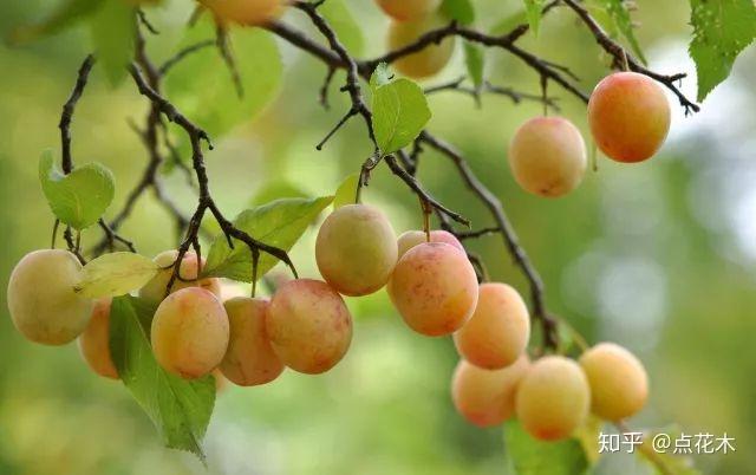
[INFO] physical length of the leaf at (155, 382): 0.066 m
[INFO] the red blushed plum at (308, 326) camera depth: 0.524 m
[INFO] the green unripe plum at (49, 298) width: 0.030 m
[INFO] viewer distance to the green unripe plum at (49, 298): 0.544 m
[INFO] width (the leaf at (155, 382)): 0.029 m
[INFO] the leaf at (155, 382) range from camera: 0.559 m
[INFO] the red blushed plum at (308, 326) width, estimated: 0.033 m
